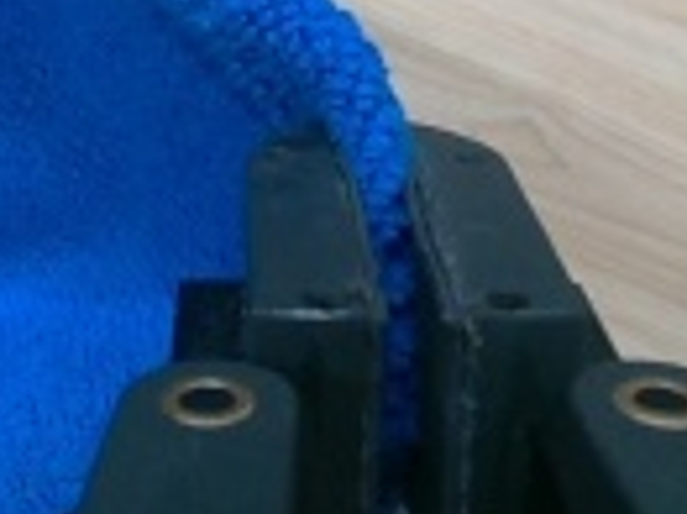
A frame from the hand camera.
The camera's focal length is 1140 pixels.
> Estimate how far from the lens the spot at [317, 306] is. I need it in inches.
Roughly 3.2 inches from the viewpoint.
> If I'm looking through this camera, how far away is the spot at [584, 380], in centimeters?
It's about 7.6 centimeters away.
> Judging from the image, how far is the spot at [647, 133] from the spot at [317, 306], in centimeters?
That's roughly 18.1 centimeters.
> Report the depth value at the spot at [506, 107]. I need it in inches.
Roughly 9.8 inches.
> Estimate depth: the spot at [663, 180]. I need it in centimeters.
About 24.1 centimeters from the camera.
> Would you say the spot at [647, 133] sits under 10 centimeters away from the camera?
no
